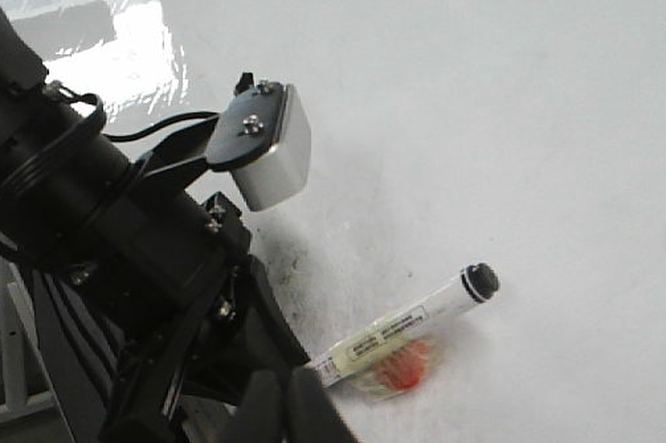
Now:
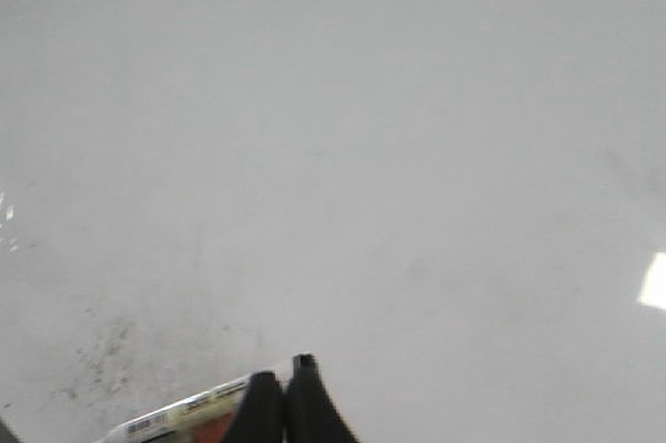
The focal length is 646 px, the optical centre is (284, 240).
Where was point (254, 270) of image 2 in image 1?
[450, 206]
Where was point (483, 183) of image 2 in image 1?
out of view
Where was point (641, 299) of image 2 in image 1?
out of view
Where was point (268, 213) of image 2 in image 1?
[473, 132]
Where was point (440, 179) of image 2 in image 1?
out of view
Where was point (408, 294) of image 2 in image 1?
[664, 266]
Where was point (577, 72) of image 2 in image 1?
out of view
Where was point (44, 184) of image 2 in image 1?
[216, 75]
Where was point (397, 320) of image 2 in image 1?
[644, 301]
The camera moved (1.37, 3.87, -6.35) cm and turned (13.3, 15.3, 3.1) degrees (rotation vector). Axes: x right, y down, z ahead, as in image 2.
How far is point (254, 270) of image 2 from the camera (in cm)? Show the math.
In image 1: (450, 206)
Lens distortion: small
With the camera's turn undone = (450, 206) rotated by (-13.3, -15.3, -3.1) degrees = (276, 353)
Disparity in y = 353 − 270 = 83 px
Pixels from centre = 353 − 240 = 113 px
Depth = (focal length × move down − pixels from centre × move ahead) ÷ disparity = (646 × 3.87 − 113 × (-6.35)) ÷ 83 = (2500.02 − (-717.55)) ÷ 83 = 3217.57 ÷ 83 = 38.8 cm
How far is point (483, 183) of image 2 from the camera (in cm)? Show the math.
In image 1: out of view, so can't triangulate
Depth ≈ 36.1 cm
